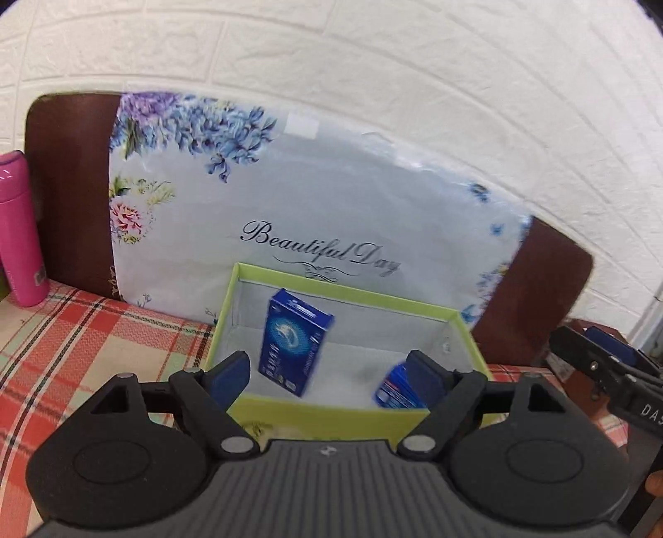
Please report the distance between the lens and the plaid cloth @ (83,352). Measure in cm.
Roughly 25.3 cm from the viewpoint.
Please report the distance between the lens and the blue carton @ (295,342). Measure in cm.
Roughly 26.9 cm from the viewpoint.
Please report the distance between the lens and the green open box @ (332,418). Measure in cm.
Roughly 21.8 cm from the viewpoint.
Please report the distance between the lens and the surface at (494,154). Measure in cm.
Roughly 29.9 cm from the viewpoint.
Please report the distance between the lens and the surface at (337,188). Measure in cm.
Roughly 28.9 cm from the viewpoint.
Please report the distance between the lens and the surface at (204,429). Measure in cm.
Roughly 6.4 cm from the viewpoint.
